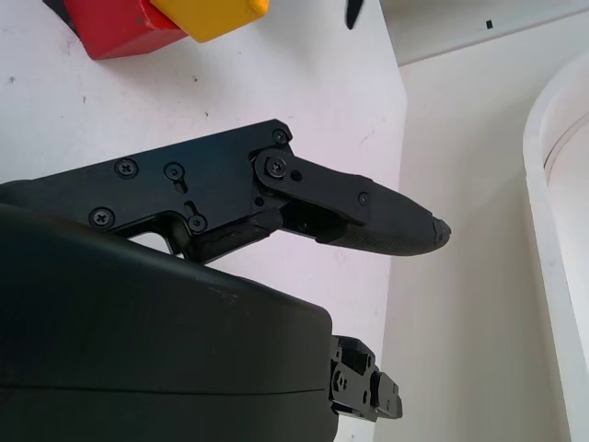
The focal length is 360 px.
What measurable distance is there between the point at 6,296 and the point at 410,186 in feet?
3.57

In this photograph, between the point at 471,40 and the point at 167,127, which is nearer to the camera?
the point at 167,127

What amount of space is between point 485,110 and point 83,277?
1.25 meters

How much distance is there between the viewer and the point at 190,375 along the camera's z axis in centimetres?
6.1

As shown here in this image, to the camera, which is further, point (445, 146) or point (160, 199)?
point (445, 146)

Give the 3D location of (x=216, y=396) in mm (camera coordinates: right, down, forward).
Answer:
(-15, 31, 64)

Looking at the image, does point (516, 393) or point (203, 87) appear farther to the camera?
point (516, 393)

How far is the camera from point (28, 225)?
1.90 inches

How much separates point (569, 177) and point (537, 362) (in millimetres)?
441

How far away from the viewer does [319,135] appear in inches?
17.98

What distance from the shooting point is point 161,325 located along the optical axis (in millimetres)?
58

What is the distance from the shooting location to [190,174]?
8.2 centimetres

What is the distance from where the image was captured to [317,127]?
1.474 feet

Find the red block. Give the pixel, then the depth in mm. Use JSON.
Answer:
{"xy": [116, 24], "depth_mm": 176}

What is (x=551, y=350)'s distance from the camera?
0.58m

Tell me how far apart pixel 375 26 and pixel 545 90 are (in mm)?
427

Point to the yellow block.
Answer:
(213,12)

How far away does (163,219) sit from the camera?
81 millimetres

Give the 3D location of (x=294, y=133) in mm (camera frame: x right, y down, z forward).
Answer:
(-8, -97, 398)
